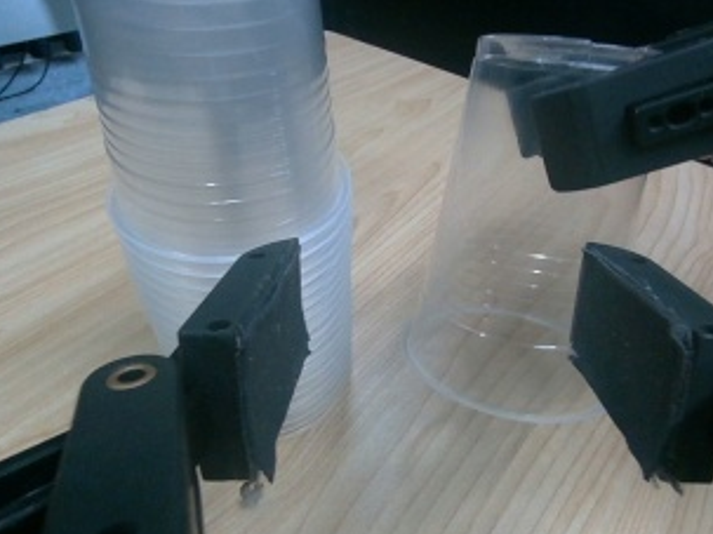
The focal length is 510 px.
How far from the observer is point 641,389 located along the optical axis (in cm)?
7.8

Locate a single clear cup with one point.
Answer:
(518, 276)

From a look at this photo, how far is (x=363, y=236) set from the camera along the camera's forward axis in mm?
284

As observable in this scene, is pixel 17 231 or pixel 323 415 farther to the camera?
pixel 17 231

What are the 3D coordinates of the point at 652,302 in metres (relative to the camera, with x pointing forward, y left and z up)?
(0.076, -0.046, -0.006)

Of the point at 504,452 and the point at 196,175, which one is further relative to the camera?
the point at 504,452

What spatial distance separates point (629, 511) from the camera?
0.567ft

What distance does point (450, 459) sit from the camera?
18.8 centimetres

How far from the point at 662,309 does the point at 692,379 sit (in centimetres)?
1.1

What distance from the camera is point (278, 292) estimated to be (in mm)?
88

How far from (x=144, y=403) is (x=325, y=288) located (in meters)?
0.096

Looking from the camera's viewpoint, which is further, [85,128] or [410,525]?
[85,128]

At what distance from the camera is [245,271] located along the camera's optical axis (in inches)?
3.59

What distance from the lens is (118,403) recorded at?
2.59 inches

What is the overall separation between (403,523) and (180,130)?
5.52 inches

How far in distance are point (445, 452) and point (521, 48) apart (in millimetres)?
141

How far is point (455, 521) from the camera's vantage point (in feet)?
0.562

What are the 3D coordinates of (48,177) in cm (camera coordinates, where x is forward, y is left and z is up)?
(32.1, 18.6, 5.4)
